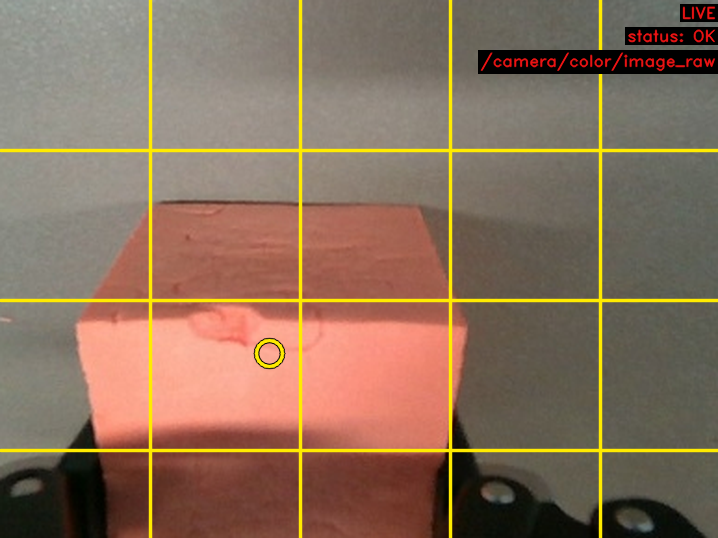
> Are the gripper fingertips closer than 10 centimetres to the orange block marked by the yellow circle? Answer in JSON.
{"result": true}
